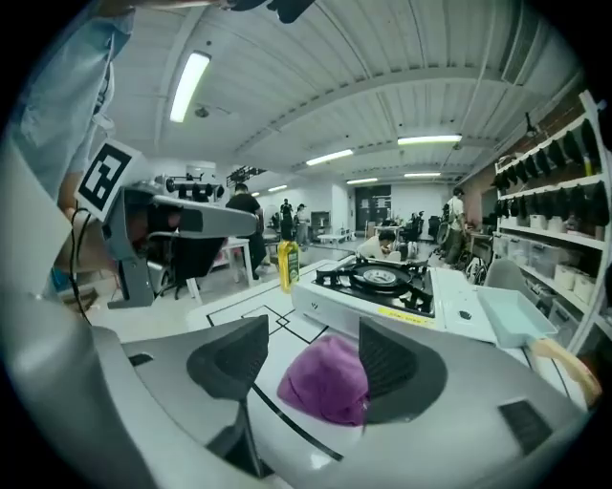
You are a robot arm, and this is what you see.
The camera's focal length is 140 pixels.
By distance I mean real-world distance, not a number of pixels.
- Measure the point at 406,127 to the point at 402,196, straight line. Round it. Spell it out.
- Ten feet
- is the point at 316,194 behind the point at 270,347 depth-wise
- Yes
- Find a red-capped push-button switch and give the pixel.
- Red-capped push-button switch not visible
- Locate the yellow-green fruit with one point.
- Yellow-green fruit not visible
- Find a stove and give the pixel.
- 379,287
